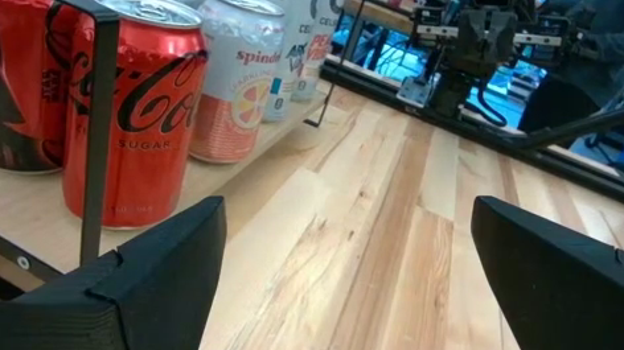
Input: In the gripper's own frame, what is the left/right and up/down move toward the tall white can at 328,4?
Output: It's 0.6 cm to the right and 3.9 cm up.
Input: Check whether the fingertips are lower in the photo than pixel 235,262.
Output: No.
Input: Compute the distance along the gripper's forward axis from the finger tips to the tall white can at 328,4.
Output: 32.8 cm along the approach axis.
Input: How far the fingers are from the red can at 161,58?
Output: roughly 13.3 cm
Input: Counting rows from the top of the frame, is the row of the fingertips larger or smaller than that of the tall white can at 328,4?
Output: The row number is larger for the fingertips.
